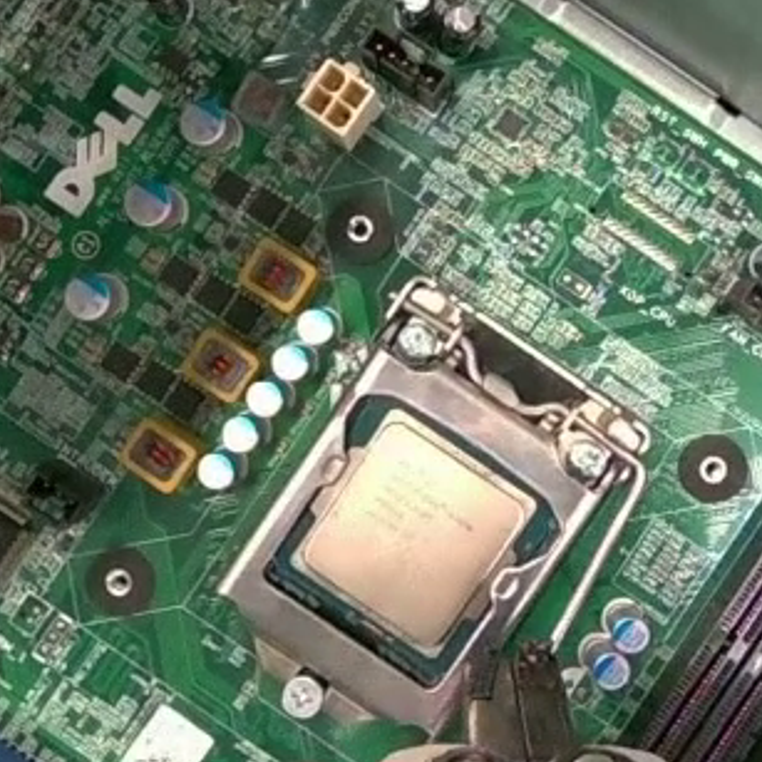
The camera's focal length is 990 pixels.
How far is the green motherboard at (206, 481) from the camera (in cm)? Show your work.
Actual size ~ 16.2 cm
Edge pixels: (25, 755), (523, 7)
Apparent size = sqrt((523 - 25)**2 + (755 - 7)**2) = 899 px
Distance = focal length * actual size / apparent size = 990 * 16.2 / 899 = 17.8 cm
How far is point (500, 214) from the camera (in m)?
0.18
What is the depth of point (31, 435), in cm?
17.6
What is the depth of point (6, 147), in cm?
17.8
